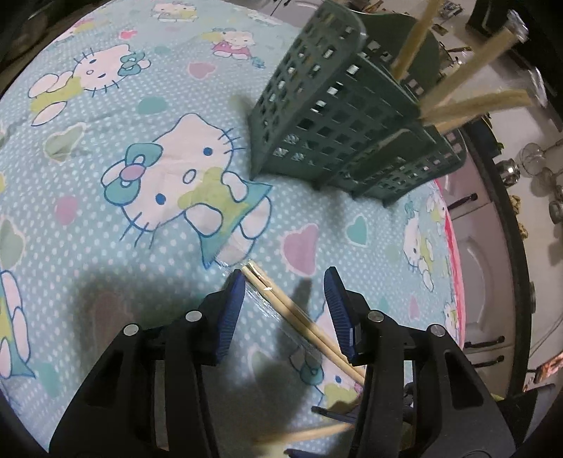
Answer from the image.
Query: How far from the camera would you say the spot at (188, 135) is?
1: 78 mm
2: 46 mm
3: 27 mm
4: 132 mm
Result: 4
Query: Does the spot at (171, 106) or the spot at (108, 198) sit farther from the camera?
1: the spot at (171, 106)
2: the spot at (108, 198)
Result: 1
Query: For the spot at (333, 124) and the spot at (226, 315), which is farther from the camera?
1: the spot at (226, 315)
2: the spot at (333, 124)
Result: 2
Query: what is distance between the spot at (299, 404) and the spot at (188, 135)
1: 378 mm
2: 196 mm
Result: 2
